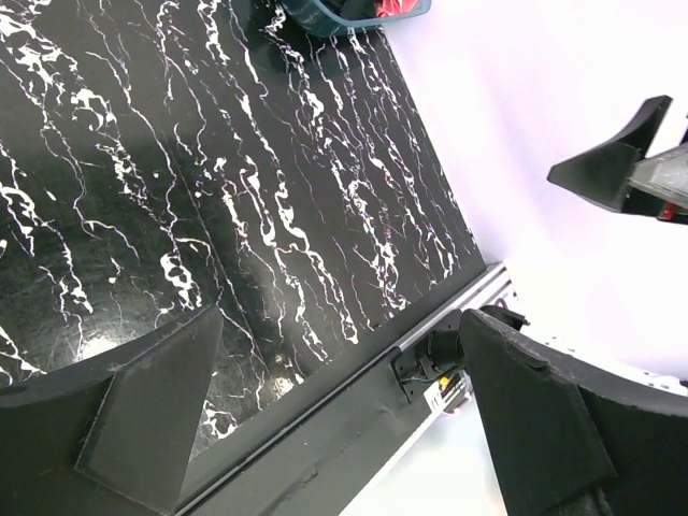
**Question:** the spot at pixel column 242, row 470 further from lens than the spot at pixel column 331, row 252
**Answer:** Nope

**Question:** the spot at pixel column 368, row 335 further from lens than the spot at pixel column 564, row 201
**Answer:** Nope

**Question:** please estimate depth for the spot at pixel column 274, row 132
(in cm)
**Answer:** 58.0

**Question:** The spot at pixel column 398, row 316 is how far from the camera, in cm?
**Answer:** 65.6

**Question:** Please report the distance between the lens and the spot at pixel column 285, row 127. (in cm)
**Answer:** 59.4

